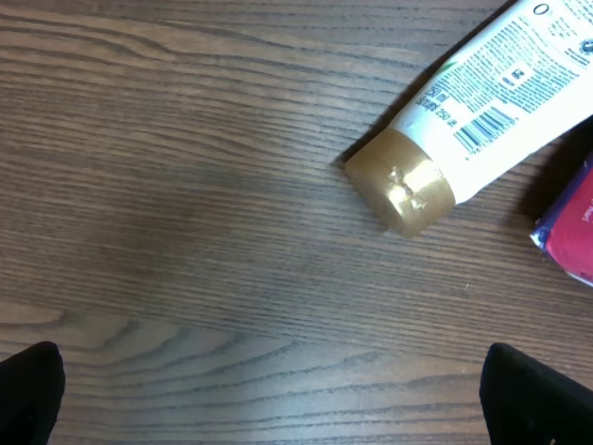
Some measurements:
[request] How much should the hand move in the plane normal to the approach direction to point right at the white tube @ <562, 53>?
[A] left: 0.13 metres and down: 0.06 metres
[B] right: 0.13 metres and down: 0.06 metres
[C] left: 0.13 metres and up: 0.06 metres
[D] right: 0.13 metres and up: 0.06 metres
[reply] D
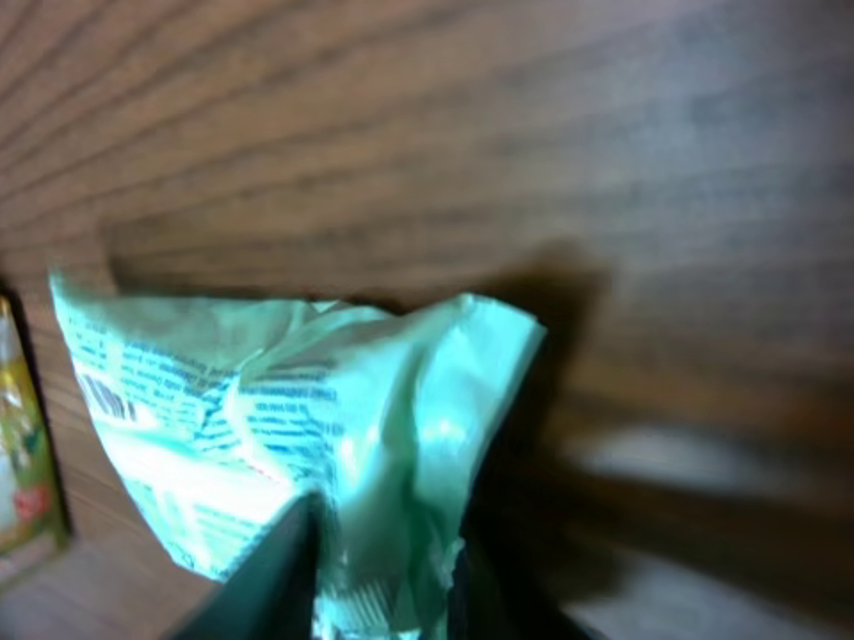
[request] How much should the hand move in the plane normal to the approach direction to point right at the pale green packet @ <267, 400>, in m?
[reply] left: 0.02 metres and up: 0.02 metres
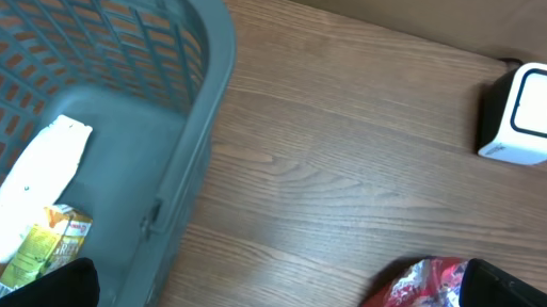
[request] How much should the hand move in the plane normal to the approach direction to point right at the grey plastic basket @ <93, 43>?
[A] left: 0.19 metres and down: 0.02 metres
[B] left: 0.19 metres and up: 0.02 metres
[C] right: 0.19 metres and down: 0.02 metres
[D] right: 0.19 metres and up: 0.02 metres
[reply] B
